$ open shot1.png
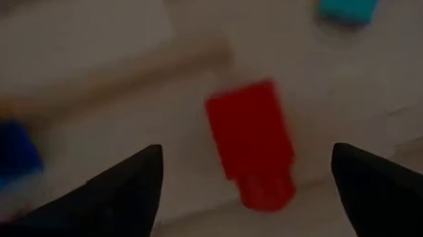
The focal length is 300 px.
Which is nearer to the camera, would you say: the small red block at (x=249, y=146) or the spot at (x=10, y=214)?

The closer one is the small red block at (x=249, y=146).

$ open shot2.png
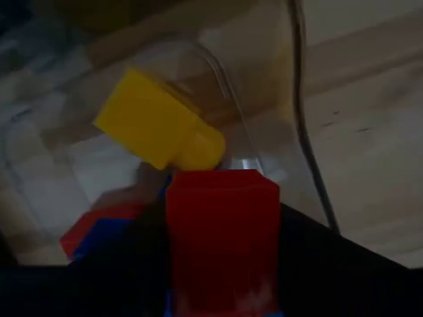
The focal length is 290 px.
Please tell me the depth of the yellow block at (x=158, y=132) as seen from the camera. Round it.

Somewhere near 0.12 meters.

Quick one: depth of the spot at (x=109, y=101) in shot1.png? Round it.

Somewhere near 0.17 meters.

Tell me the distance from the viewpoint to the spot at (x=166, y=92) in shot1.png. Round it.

I'd say 0.17 meters.

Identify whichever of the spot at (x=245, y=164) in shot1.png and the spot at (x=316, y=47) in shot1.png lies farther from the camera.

The more distant is the spot at (x=316, y=47) in shot1.png.

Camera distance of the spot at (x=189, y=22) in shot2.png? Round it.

Its depth is about 0.15 meters.

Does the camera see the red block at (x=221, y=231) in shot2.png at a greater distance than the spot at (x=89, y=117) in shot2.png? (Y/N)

N

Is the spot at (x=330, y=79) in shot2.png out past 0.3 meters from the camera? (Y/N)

N

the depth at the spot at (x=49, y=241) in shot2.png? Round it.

The camera is 0.18 meters from the spot at (x=49, y=241) in shot2.png.

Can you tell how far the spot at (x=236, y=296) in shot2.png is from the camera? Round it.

I'd say 0.08 meters.

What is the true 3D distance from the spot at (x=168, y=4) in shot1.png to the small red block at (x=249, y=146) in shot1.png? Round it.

Roughly 0.09 meters.

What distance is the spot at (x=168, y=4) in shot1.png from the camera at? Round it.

Its depth is about 0.16 meters.

